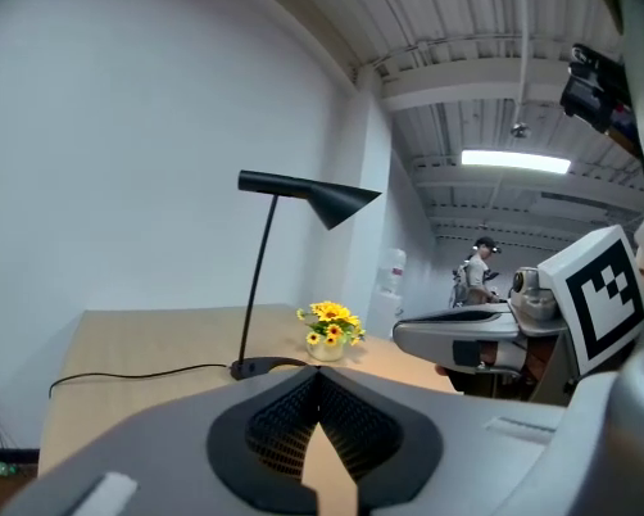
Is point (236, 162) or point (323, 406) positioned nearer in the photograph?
point (323, 406)

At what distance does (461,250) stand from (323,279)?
4.422m

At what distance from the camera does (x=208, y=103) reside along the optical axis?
640 millimetres

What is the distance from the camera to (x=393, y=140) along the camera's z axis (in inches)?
87.49

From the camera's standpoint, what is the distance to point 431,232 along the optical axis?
15.421ft

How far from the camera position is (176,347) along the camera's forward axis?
40.3 centimetres

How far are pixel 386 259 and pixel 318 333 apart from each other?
150.0cm

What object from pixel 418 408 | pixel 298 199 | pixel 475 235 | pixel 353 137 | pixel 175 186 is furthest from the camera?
pixel 475 235

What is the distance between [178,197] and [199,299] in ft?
1.407

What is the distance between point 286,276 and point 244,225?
1.329ft

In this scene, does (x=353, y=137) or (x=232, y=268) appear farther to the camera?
(x=353, y=137)

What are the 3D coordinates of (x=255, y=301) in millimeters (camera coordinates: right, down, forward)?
(-350, 226, 977)

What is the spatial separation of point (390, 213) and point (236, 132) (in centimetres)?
211.0

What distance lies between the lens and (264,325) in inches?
28.17

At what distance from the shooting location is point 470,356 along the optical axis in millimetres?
106

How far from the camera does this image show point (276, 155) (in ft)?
3.205

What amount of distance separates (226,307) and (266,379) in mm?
865

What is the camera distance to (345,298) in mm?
1272

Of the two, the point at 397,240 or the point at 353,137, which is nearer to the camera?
the point at 353,137

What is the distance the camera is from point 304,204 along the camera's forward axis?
1199 millimetres

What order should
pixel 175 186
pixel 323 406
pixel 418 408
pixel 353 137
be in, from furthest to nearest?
1. pixel 353 137
2. pixel 175 186
3. pixel 323 406
4. pixel 418 408

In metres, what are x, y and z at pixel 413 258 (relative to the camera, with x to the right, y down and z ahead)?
(1.787, 0.000, 3.598)

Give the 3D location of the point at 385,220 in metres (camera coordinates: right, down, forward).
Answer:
(0.788, -0.474, 2.344)
